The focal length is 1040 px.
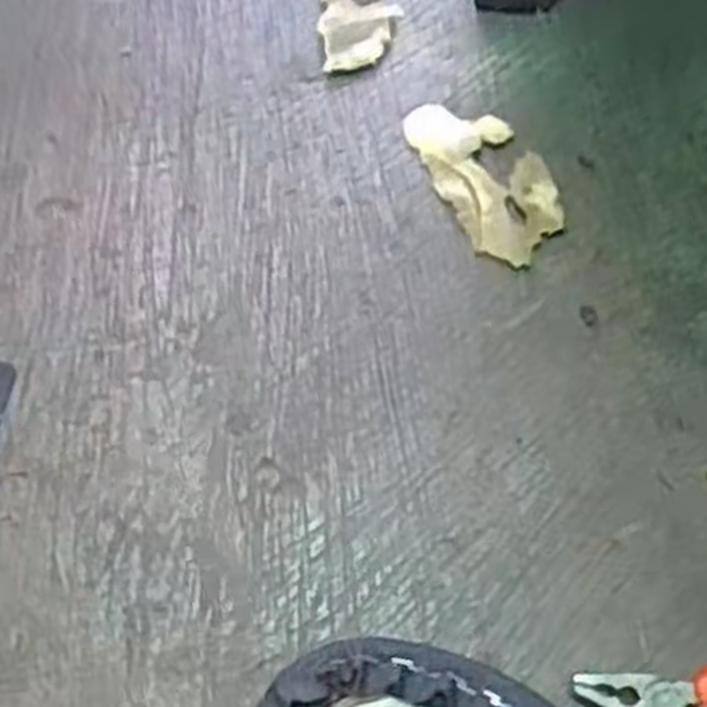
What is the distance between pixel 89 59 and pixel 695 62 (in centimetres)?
36.7

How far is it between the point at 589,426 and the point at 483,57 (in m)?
0.24

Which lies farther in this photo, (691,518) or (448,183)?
(448,183)

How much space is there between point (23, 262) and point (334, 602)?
25.9 centimetres

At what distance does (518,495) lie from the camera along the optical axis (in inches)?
21.59

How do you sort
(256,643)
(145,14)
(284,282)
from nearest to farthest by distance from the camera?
(256,643)
(284,282)
(145,14)

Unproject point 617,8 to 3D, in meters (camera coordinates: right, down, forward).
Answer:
(0.165, -0.214, 0.653)

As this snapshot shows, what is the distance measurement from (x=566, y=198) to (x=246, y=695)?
0.33m

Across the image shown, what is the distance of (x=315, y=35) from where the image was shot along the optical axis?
25.43 inches

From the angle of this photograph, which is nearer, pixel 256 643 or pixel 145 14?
pixel 256 643

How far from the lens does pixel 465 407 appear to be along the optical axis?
0.57m

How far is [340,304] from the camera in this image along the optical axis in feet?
1.92

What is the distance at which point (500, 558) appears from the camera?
53.8 cm

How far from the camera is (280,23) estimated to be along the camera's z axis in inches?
25.52

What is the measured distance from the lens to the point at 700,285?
0.59m

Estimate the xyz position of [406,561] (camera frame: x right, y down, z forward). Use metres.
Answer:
(0.028, 0.109, 0.539)

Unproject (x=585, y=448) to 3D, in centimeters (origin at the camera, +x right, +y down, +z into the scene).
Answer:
(12.6, 5.1, 55.6)

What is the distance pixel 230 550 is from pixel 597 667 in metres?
0.20

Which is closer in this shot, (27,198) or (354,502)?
(354,502)

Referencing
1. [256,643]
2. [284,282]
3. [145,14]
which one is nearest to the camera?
[256,643]

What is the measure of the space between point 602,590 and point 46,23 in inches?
18.27

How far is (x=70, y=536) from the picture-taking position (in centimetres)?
53.9

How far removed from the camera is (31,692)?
0.51 meters
